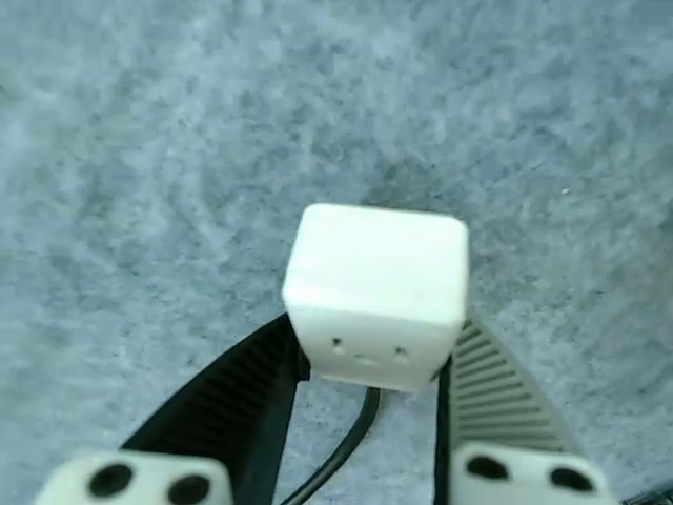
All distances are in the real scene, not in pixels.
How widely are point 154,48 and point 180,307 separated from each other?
0.06m

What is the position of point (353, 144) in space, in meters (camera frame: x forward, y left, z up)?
(0.097, -0.004, 0.022)

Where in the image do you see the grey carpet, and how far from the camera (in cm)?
[158, 126], 9.1 cm

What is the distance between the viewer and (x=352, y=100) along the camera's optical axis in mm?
91

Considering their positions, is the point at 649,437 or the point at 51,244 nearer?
the point at 51,244

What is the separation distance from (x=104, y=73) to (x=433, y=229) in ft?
0.21

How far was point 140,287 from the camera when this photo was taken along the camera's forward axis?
0.12 meters

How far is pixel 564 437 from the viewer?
0.274 feet

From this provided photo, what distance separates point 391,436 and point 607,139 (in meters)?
0.12

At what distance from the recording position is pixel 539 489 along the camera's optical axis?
0.232 ft

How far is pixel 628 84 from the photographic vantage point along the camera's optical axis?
92 mm

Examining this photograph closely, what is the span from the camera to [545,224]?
11.5 cm

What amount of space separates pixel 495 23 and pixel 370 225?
4.2cm

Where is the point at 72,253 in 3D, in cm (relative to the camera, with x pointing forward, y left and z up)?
(10.9, 6.0, 0.0)

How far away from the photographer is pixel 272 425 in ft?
0.32

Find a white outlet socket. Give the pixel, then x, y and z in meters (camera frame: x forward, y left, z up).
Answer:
(375, 278), at (0.087, -0.007, -0.004)

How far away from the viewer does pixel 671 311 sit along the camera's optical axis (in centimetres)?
13.7

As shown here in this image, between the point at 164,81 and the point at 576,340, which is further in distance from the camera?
the point at 576,340

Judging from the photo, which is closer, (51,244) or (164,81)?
(164,81)
